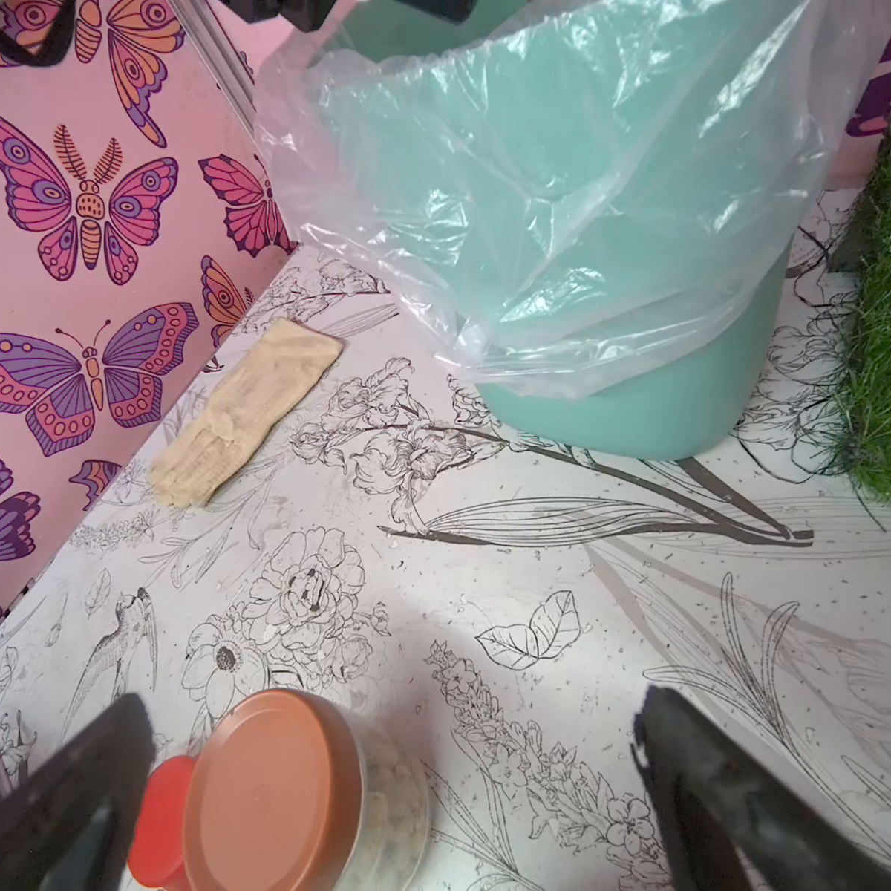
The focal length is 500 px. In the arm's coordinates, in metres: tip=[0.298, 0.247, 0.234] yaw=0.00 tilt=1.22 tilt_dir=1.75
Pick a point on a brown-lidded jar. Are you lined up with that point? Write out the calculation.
Brown-lidded jar: at (289, 788)
Where the gripper would land if lowered vertically: (596, 837)
Gap right in the image ~ -0.107 m
Gap up in the image ~ 0.010 m
Image right, in the arm's axes = (cos(yaw), sin(yaw)) = (cos(0.00), sin(0.00)) = (1.000, 0.000)
Image up, in the arm's axes = (-sin(yaw), cos(yaw)) = (0.000, 1.000)
Move = gap right * image right + gap up * image up = -0.107 * (1.000, 0.000) + 0.010 * (0.000, 1.000) = (-0.107, 0.010) m
Goal = tip + move = (0.298, 0.247) + (-0.107, 0.010) = (0.191, 0.257) m
Distance to move = sqrt((-0.107)**2 + 0.010**2) = 0.107 m
Lined up (within 0.02 m)? 0.107 >= 0.02, so no
